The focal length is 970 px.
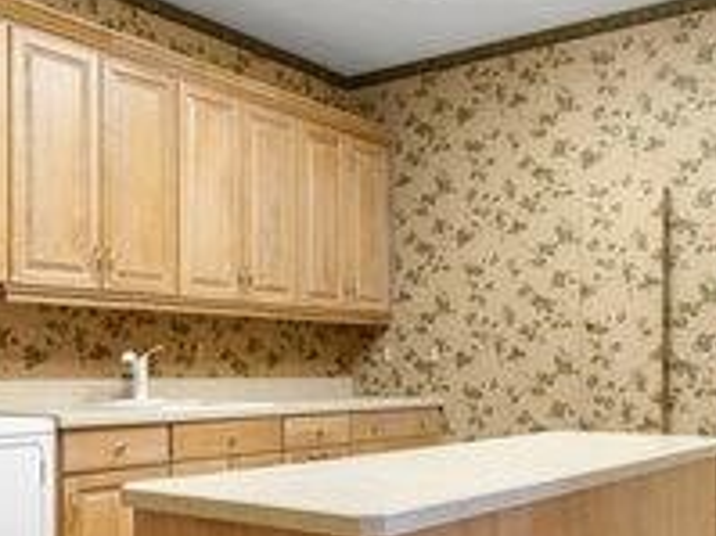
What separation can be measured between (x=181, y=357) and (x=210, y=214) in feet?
2.28

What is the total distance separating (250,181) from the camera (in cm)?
433

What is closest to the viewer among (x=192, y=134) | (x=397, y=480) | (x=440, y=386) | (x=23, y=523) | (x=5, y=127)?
(x=397, y=480)

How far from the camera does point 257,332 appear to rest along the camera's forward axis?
4791 mm

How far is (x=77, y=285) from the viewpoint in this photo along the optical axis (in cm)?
353

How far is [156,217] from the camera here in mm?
3872

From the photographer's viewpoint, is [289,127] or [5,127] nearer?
[5,127]

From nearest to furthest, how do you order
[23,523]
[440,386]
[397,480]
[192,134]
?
[397,480] < [23,523] < [192,134] < [440,386]

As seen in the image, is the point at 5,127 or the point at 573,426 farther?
the point at 573,426

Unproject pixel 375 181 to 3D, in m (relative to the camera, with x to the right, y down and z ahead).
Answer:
(0.09, -0.42, 5.13)

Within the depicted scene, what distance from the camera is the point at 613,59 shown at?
4.54 metres

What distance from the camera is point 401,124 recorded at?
208 inches

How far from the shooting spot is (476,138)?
16.3 ft

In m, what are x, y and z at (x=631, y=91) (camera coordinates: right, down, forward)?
(1.22, -0.76, 4.47)

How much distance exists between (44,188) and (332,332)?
7.01 ft

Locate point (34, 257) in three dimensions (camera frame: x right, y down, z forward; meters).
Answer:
(-1.12, -0.02, 3.39)

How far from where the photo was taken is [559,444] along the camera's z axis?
2516mm

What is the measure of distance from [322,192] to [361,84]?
3.16ft

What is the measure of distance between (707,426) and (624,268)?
2.59ft

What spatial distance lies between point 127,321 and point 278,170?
0.98 metres

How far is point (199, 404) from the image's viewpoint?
4.00 metres

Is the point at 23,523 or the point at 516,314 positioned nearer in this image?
the point at 23,523

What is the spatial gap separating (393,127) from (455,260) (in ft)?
2.75
